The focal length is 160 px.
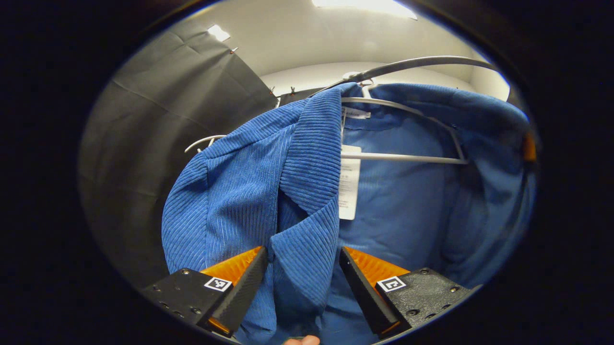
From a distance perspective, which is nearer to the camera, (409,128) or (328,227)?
(328,227)

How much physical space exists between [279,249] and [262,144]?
0.118 metres

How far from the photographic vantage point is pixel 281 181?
0.128 m

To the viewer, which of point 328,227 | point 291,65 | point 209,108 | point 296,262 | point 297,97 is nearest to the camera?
point 296,262

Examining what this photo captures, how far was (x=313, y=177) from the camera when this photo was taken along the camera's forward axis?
4.92 inches

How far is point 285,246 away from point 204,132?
72.4cm

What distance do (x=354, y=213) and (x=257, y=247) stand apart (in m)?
0.103

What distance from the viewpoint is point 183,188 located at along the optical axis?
0.393 ft

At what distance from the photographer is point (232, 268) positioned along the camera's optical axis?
8.2cm

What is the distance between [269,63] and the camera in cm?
173.3

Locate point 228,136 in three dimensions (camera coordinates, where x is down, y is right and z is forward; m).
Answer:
(-0.052, -0.096, 0.165)

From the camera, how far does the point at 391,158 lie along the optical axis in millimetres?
144

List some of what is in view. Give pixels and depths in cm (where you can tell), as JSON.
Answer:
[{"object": "jacket", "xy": [230, 201], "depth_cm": 12.1}, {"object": "white label", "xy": [348, 184], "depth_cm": 16.1}, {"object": "white hanger", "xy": [402, 157]}]

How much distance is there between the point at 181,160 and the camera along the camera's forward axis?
18.82 inches

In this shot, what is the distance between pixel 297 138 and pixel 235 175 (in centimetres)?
7.4

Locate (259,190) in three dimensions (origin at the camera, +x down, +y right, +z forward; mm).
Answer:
(15, -38, 122)

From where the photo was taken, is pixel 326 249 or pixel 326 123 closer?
pixel 326 249

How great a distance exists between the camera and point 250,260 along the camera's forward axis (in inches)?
3.82
